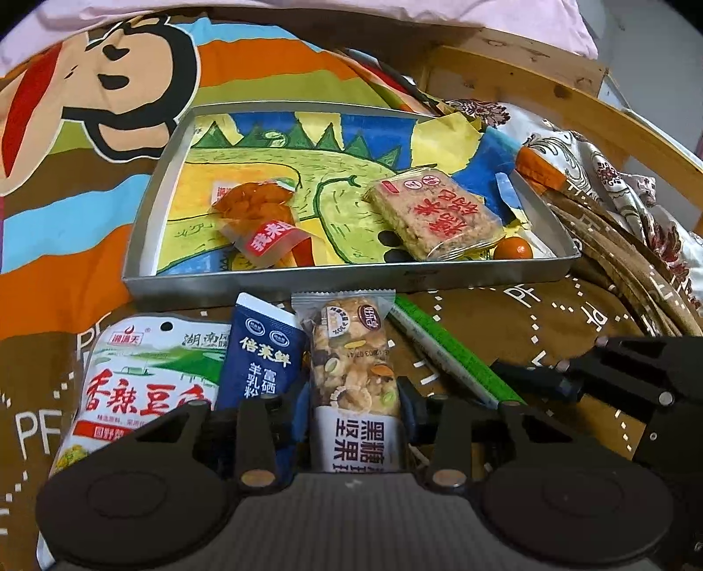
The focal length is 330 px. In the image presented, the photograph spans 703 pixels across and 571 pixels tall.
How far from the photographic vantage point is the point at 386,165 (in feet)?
1.061

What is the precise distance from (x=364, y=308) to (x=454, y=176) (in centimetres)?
25.3

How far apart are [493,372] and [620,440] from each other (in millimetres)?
104

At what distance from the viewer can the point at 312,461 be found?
0.374ft

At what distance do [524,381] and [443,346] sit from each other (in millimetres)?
50

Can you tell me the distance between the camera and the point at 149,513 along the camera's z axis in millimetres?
42

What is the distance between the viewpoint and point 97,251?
0.625ft

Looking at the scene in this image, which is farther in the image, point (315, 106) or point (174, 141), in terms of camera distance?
point (315, 106)

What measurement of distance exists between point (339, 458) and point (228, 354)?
0.242 feet

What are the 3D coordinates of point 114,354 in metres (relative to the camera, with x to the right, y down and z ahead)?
(-0.125, 0.026, 0.135)

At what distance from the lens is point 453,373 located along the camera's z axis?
172mm

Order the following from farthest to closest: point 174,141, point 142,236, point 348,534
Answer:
point 174,141, point 142,236, point 348,534

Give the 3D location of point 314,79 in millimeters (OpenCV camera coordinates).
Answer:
(-54, -303, 359)

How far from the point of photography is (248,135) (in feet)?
1.030

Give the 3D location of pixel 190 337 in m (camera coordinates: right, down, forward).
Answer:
(-0.088, 0.017, 0.158)

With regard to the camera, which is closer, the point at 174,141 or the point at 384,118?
the point at 174,141

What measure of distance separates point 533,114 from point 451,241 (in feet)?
1.086

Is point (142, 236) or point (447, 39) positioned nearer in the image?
point (142, 236)

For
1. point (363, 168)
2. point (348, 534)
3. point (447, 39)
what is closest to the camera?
point (348, 534)

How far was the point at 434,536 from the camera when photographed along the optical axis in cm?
4.4

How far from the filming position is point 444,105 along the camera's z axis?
41.1 centimetres

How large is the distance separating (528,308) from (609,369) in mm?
98

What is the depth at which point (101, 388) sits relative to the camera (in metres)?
0.116
